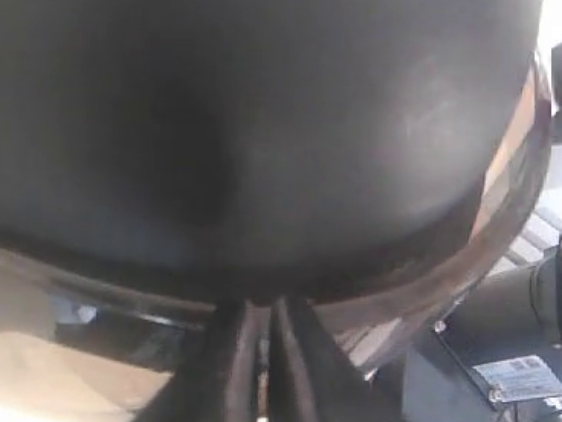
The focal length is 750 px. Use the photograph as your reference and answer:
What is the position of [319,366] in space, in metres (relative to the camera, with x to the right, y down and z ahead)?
(0.005, 0.019, 0.093)

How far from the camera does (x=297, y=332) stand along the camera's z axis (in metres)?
0.10

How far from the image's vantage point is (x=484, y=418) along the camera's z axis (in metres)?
0.59

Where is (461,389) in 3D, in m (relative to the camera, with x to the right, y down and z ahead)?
(0.139, 0.137, 0.590)

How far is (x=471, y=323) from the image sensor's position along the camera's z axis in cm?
56.7

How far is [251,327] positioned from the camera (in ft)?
0.34

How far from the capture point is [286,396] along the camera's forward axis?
0.298 feet

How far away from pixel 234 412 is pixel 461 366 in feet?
1.75

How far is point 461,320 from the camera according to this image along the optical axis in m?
0.58

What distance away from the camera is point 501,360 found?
1.826 feet

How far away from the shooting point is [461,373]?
592 mm

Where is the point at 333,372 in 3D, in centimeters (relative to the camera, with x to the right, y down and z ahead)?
(0.6, 1.9, 9.1)

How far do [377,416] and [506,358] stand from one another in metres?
0.50

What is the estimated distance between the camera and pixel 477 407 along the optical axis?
59.4 centimetres

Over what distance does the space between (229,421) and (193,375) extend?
0.01 meters
